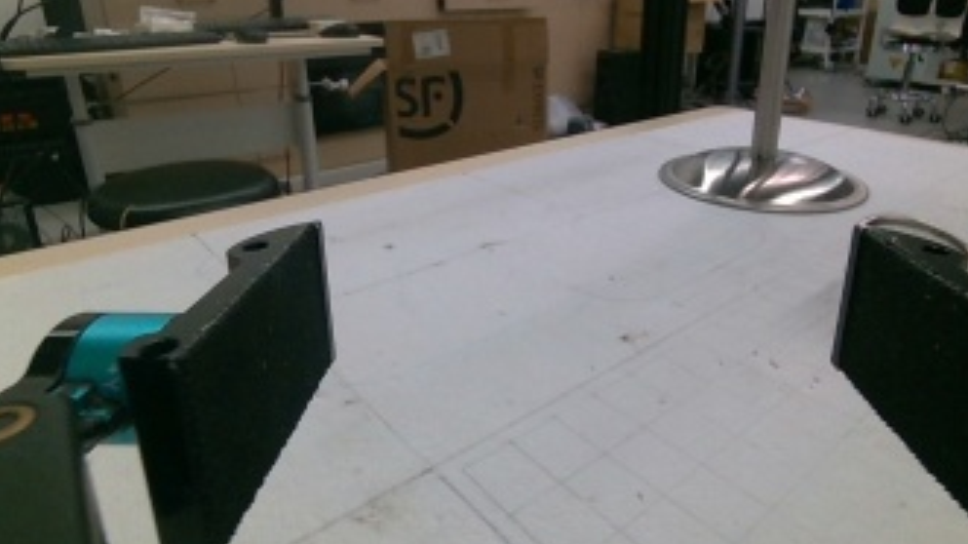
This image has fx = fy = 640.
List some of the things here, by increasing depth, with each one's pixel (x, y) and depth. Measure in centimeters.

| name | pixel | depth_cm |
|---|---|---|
| round metal stand base | [793, 182] | 44.6 |
| black round stool | [162, 191] | 107.3 |
| white desk | [103, 147] | 157.9 |
| black keyboard | [255, 24] | 173.6 |
| cardboard box | [454, 89] | 195.4 |
| black computer tower | [618, 86] | 319.9 |

